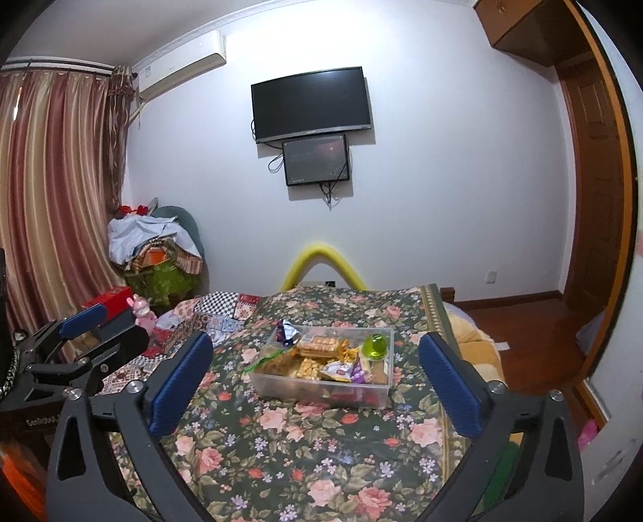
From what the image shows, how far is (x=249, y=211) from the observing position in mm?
1657

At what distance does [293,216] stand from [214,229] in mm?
626

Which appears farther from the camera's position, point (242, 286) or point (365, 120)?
point (242, 286)

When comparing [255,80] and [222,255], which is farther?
[222,255]

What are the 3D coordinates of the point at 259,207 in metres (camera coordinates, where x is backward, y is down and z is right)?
(-1.635, -0.403, -0.375)

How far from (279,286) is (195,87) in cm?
172.2

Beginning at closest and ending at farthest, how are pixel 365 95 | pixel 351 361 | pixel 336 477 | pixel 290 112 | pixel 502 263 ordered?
pixel 336 477, pixel 351 361, pixel 365 95, pixel 290 112, pixel 502 263

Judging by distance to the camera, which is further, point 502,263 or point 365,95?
point 502,263

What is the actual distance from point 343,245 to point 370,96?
1.013 m

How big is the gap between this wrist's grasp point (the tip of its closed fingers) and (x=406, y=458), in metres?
0.309

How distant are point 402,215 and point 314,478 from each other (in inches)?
58.84

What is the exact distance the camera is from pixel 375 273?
65.09 inches

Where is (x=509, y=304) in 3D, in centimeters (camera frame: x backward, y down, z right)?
(-152.8, 30.9, 157.4)

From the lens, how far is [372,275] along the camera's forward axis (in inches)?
65.43

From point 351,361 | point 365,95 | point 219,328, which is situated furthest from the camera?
point 365,95

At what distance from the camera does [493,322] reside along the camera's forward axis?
141.5cm

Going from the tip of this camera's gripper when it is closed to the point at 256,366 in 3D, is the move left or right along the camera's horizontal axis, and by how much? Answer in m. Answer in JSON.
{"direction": "left", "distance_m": 0.102}

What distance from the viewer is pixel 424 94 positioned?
1.189 m

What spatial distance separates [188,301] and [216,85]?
1541 millimetres

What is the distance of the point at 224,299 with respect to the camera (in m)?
1.133

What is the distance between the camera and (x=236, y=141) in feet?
4.936

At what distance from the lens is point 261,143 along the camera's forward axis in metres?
1.484

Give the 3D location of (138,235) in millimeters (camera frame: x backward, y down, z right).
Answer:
(-1437, -221, -1245)

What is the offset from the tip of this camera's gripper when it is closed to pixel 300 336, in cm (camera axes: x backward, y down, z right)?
(-36.2, 10.6, -2.8)

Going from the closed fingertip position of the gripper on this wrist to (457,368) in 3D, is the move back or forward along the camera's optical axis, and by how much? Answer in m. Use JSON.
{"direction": "back", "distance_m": 0.052}

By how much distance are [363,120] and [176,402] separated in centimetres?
155.0

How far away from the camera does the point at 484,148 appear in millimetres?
1226
